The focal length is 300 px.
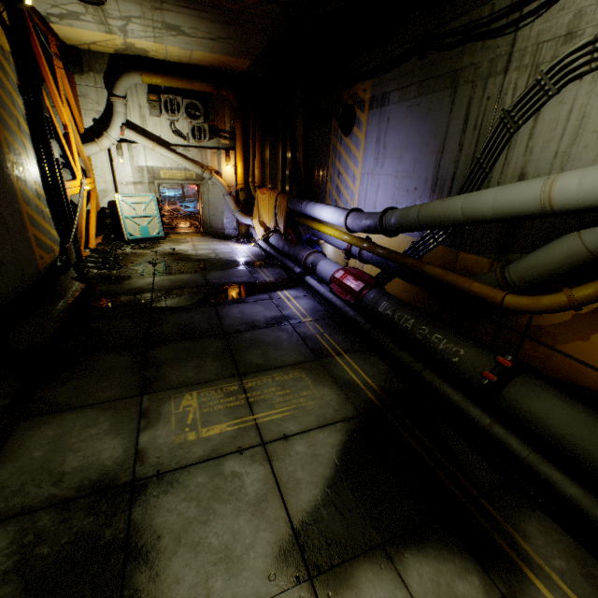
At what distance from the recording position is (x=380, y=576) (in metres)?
2.65

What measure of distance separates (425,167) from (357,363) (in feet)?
14.8

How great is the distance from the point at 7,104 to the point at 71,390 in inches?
240

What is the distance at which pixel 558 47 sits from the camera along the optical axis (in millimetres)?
4203

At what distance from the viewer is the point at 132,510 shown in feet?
10.0

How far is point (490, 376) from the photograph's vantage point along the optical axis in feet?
13.4

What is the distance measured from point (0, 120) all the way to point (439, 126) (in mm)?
8675

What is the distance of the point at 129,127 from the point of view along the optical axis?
12727 mm

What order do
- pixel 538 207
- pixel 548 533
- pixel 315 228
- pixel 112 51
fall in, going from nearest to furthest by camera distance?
1. pixel 548 533
2. pixel 538 207
3. pixel 315 228
4. pixel 112 51

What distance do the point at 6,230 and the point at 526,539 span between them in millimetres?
8906

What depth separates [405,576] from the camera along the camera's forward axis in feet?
8.73

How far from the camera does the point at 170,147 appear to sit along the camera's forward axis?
13.3 meters

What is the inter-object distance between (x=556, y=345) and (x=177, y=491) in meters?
5.65

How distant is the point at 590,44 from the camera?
12.6 feet

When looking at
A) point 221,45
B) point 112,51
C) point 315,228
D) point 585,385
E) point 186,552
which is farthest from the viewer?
point 112,51

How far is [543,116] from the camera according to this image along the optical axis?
445 cm

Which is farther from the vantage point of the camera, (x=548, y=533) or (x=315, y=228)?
(x=315, y=228)

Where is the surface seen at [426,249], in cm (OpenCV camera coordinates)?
(286, -112, 670)

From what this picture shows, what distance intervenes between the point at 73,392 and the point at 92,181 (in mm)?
11431

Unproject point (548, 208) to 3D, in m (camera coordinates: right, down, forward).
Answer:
(2.94, -1.06, 3.52)

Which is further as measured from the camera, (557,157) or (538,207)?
(557,157)

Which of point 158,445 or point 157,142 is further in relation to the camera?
point 157,142

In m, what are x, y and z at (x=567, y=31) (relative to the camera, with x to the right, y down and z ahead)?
(3.67, -3.66, 4.09)
